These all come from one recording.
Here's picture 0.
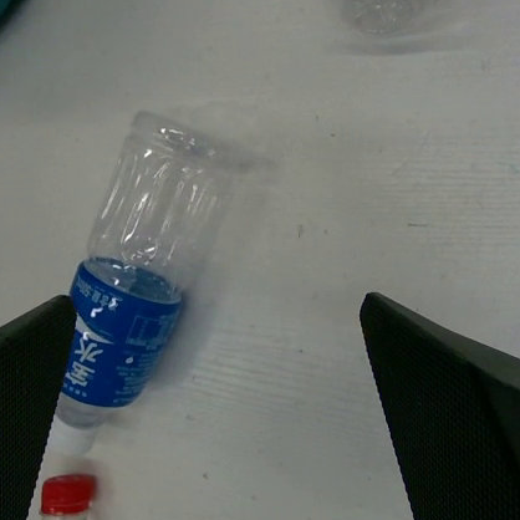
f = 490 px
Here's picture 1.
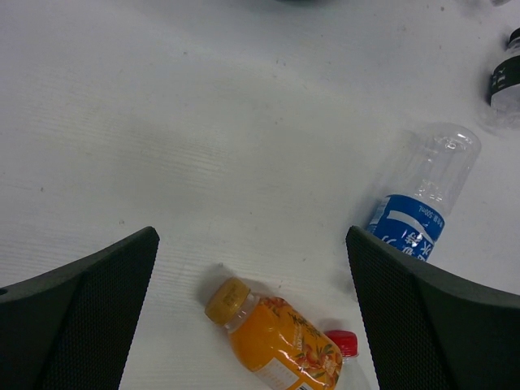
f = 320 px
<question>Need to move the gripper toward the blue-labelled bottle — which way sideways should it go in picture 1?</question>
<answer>Right.</answer>
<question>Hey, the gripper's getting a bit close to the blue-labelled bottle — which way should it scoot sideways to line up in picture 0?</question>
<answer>Left.</answer>
